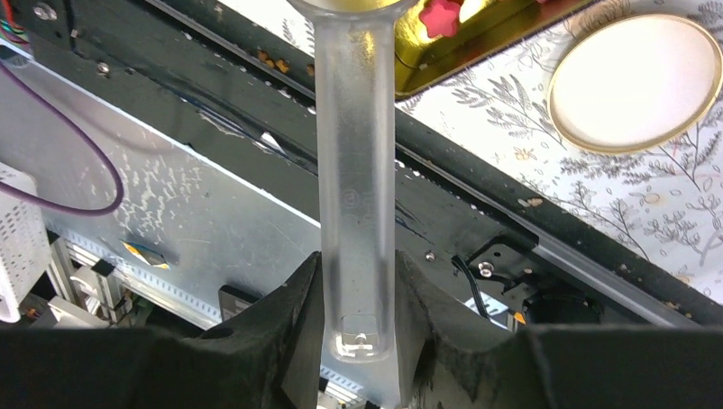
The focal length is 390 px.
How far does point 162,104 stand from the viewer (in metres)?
0.36

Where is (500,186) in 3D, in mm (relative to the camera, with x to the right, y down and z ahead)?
(119, -15, 332)

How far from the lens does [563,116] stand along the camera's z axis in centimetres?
25.4

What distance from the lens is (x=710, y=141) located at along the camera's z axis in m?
0.24

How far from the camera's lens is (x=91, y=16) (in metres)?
0.33

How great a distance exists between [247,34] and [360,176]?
26.8 cm

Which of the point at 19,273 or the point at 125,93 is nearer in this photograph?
the point at 125,93

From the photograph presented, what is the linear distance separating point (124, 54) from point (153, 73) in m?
0.03

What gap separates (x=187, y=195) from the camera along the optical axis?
0.45 m

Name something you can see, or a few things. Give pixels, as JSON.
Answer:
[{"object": "purple cable", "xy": [121, 189]}]

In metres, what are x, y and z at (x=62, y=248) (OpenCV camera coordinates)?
(-0.523, 0.077, 0.674)

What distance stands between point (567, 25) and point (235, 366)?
25.4cm

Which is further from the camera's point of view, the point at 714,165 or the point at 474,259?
the point at 474,259

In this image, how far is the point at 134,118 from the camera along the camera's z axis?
0.39 m

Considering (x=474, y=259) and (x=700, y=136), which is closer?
(x=700, y=136)

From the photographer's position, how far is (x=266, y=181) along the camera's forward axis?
389mm

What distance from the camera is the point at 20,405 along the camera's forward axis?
0.03 metres

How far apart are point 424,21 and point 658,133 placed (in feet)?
0.53
